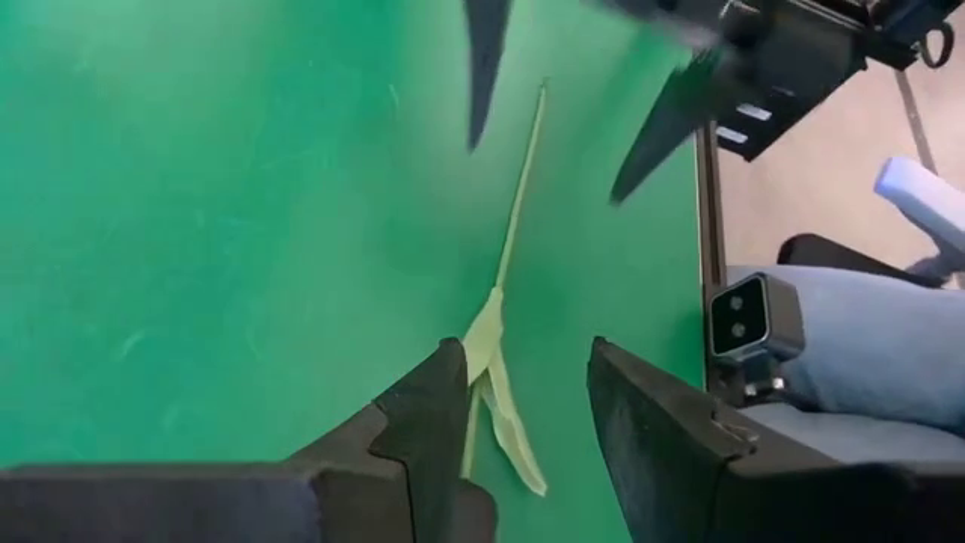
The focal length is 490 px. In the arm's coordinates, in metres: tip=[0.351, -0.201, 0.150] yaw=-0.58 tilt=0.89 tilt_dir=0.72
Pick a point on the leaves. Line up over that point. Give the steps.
Leaves: at (498, 395)
Spot straight below the gripper: (410, 457)
Gap right in the picture ≈ 0.044 m
Gap up in the picture ≈ 0.033 m
Picture right, in the arm's axes = (cos(yaw), sin(yaw)) = (cos(-0.58), sin(-0.58)) = (0.836, -0.548)
Picture up, in the arm's axes = (-sin(yaw), cos(yaw)) = (0.548, 0.836)
Move = gap right * picture right + gap up * picture up = 0.044 * (0.836, -0.548) + 0.033 * (0.548, 0.836) = (0.055, 0.003) m
New position = tip + move = (0.351, -0.201) + (0.055, 0.003) = (0.406, -0.198) m
Distance to move = sqrt(0.055^2 + 0.003^2) = 0.055 m
Lined up before moving (within 0.02 m)? 0.055 >= 0.02, so no
